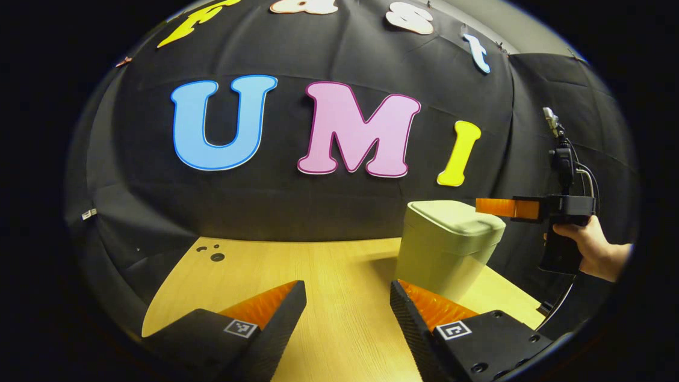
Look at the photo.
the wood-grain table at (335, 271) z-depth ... 52.6 centimetres
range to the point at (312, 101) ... 47.1 centimetres
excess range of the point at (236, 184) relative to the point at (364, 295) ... 9.4 centimetres
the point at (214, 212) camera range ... 54.7 centimetres
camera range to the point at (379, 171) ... 58.7 centimetres
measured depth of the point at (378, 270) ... 53.7 centimetres
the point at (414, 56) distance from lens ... 45.5 centimetres
